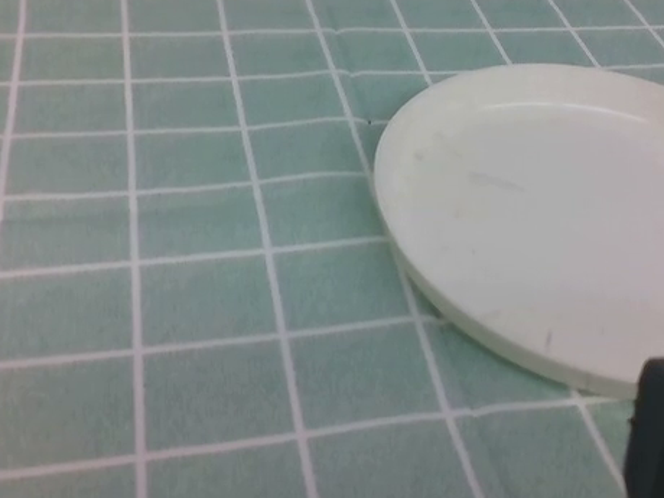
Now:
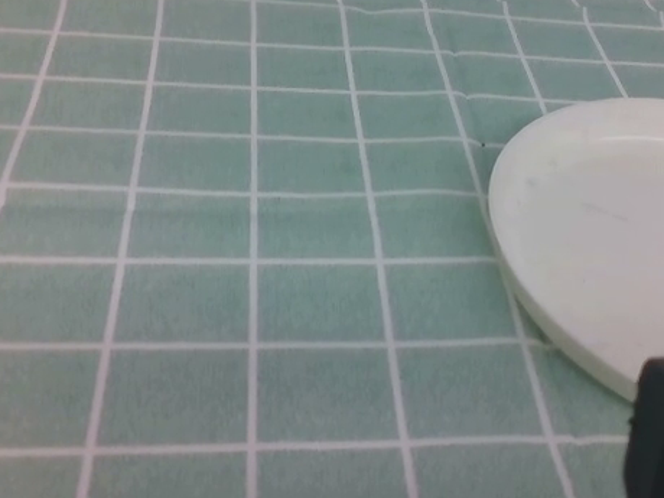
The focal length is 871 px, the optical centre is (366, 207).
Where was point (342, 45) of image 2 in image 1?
[220, 30]
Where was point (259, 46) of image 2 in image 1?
[131, 37]
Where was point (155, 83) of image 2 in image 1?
[20, 83]
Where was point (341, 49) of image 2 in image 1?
[219, 34]
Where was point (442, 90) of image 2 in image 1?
[325, 69]
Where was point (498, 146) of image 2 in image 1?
[383, 122]
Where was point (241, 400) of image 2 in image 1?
[127, 409]
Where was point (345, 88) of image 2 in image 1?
[225, 75]
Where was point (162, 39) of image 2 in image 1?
[26, 36]
